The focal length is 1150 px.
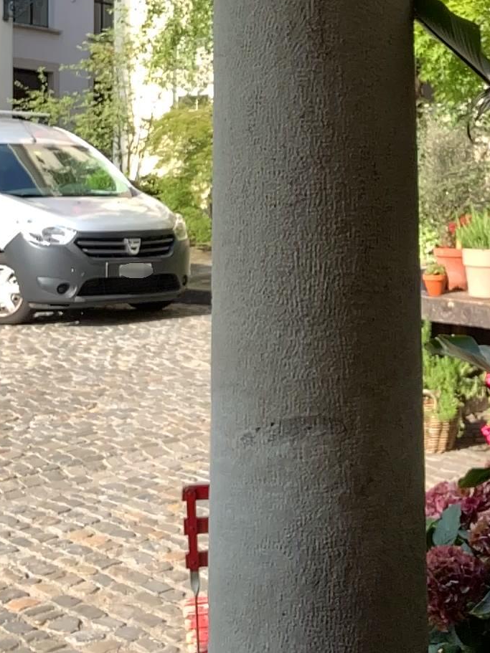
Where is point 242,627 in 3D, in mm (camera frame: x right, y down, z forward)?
(-1, 503, 1993)

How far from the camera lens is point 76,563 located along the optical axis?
4219 mm

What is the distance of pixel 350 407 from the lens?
6.23 ft

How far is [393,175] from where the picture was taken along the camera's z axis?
1.90 metres

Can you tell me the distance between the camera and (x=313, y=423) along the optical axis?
1898 mm

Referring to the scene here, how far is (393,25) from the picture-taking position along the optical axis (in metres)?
1.87

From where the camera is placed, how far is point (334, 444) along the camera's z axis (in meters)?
1.90

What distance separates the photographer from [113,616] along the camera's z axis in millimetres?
3757

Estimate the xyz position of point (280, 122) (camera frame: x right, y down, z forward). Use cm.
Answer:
(6, -33, 184)

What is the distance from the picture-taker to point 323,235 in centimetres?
186

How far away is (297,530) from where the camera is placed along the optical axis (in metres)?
1.92
